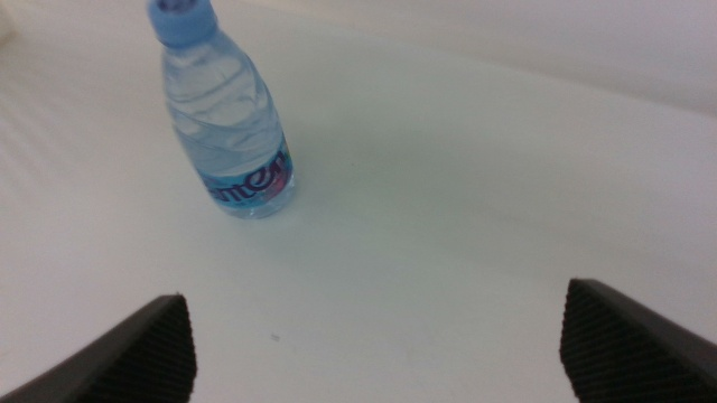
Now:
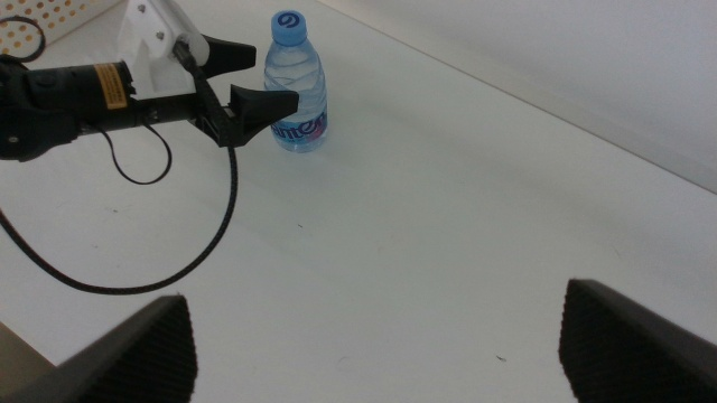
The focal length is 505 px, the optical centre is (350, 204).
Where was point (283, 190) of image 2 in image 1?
[242, 283]
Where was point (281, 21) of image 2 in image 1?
[166, 6]
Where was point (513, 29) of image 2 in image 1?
out of view
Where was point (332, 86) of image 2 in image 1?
[292, 113]
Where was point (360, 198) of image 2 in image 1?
[364, 271]
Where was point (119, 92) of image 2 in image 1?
moved
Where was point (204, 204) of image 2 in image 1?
hidden
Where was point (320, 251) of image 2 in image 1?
[316, 376]
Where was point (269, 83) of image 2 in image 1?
[180, 122]
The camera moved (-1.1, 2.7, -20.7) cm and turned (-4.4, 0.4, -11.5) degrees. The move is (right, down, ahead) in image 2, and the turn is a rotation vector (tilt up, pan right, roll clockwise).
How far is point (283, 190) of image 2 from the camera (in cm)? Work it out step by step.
In image 1: (242, 283)
Lens distortion: small
With the camera's turn undone = (242, 283) rotated by (4.4, -0.4, 11.5) degrees = (229, 221)
Disparity in x = 229 - 283 = -54 px
Pixels from centre = 229 - 350 = -121 px
Depth = (focal length × move right - pixels from centre × move ahead) / disparity = (505 × (-1.1) - (-121) × (-20.7)) / (-54) = (-555.5 - 2504.7) / (-54) = -3060.2 / (-54) = 56.7 cm
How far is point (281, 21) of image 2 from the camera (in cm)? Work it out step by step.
In image 1: (166, 6)
Lens distortion: small
With the camera's turn undone = (166, 6) rotated by (4.4, -0.4, 11.5) degrees = (204, -75)
Disparity in y = -75 - 21 = -96 px
Pixels from centre = -75 - 204 = -279 px
Depth = (focal length × move down - pixels from centre × move ahead) / disparity = (505 × 2.7 - (-279) × (-20.7)) / (-96) = (1363.5 - 5775.3) / (-96) = -4411.8 / (-96) = 46.0 cm
